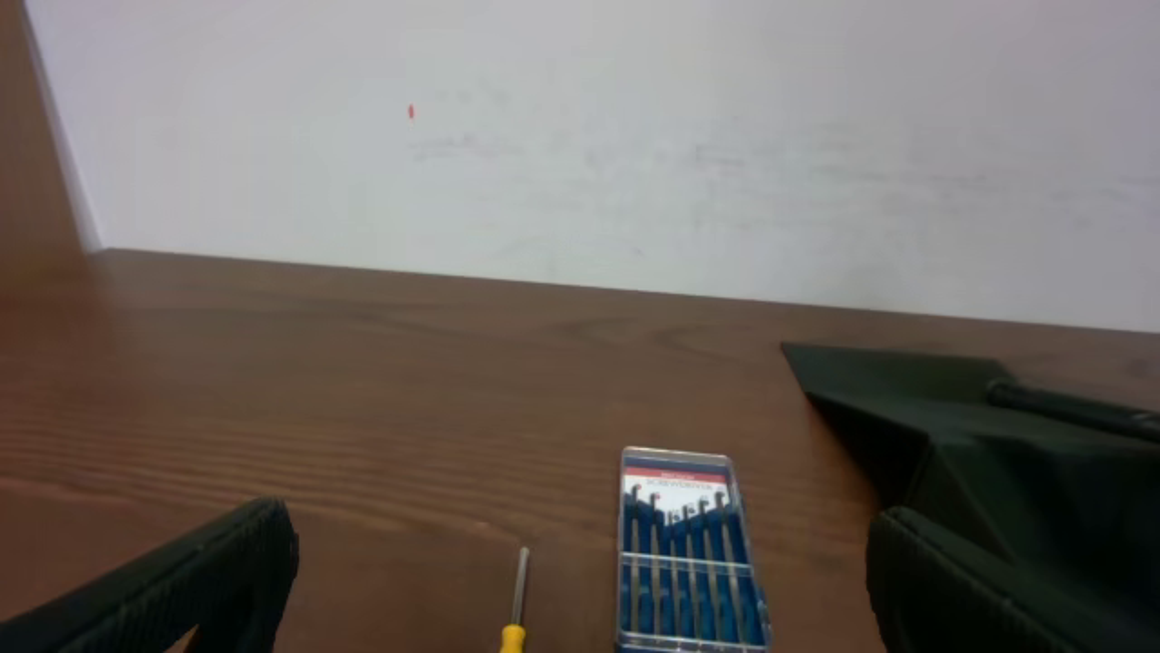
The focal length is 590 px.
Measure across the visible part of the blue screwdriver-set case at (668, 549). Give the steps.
True size ~ 7.1 cm
Opposite edges: (618, 549), (749, 549)
Apparent size = 749 - 618 = 131 px
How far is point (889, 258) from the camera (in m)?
0.589
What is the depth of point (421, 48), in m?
0.539
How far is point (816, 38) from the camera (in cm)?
50.6
